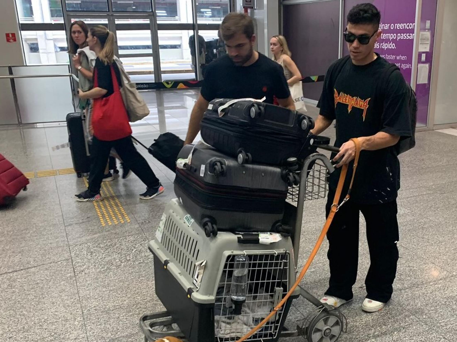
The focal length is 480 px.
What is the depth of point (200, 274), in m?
1.924
